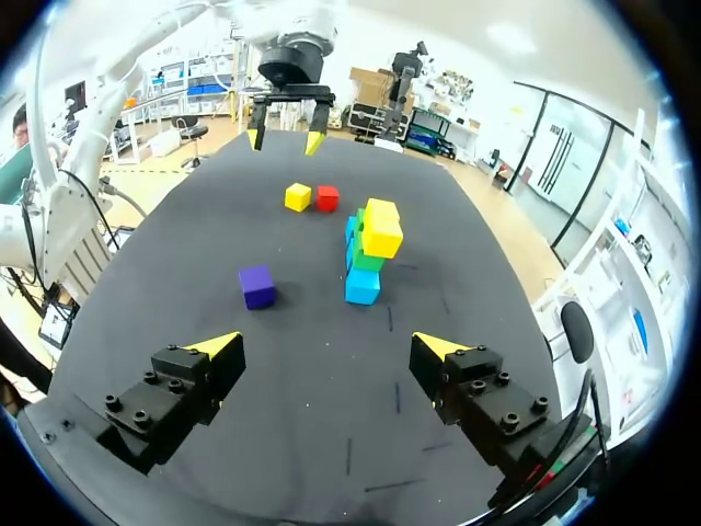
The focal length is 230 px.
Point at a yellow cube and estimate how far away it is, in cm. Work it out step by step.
Location: (298, 196)
Edges: (293, 210), (302, 185)
Apparent size = sqrt((302 - 293)**2 + (210 - 185)**2) = 27 px
Physical size ~ 4.1 cm
Depth = focal length * physical size / apparent size = 230 * 4.1 / 27 = 34.9 cm
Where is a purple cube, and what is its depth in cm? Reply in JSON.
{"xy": [256, 282], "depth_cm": 21.1}
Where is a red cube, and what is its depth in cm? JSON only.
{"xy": [326, 194], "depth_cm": 35.1}
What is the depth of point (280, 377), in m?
0.18
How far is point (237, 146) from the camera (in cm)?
51.7
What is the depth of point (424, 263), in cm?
32.1
